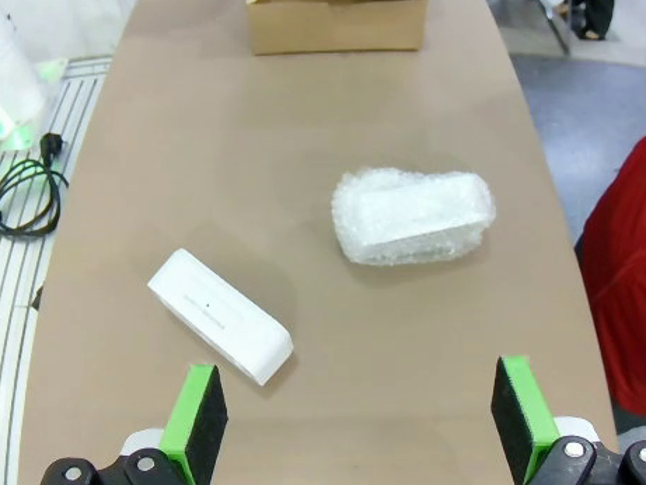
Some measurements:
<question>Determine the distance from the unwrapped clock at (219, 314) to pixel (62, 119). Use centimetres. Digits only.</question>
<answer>62.8</answer>
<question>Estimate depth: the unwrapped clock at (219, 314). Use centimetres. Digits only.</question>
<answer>42.4</answer>
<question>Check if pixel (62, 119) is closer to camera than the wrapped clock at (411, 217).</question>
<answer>nope</answer>
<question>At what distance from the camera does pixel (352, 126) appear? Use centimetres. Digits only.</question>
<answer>62.1</answer>
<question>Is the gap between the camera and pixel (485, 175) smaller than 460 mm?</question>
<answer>nope</answer>
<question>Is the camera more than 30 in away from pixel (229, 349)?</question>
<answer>nope</answer>
